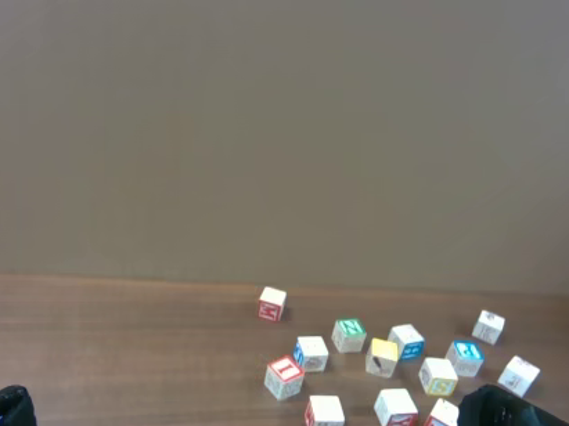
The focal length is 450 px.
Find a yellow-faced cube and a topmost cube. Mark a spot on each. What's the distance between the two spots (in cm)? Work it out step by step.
Yellow-faced cube: at (382, 357), depth: about 51.8 cm
Topmost cube: at (272, 303), depth: about 58.0 cm
Difference in the image plane: about 13.7 cm
Depth difference = 58.0 - 51.8 = 6.2 cm
Straight-line distance = sqrt(difference in the image plane^2 + depth difference^2) = sqrt(13.7^2 + 6.2^2) = 15.0 cm
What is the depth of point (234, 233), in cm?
61.6
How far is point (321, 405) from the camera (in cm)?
44.6
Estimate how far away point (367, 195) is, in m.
0.605
